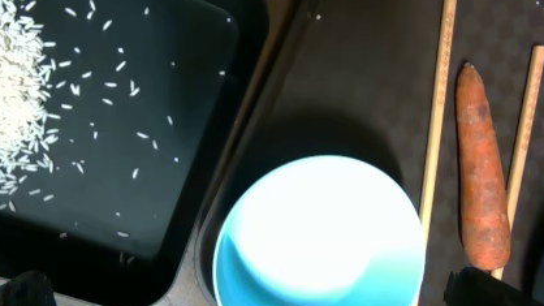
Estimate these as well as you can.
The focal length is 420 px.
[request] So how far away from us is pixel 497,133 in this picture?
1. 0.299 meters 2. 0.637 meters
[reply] 1
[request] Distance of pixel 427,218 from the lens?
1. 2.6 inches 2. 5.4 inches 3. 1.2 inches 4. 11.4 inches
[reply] 4
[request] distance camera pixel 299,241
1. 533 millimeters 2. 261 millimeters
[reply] 2
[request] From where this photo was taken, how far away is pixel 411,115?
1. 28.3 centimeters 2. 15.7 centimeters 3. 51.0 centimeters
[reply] 1
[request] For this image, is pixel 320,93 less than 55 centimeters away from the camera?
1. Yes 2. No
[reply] 1
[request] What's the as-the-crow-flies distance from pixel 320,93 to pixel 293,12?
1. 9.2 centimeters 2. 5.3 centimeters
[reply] 2
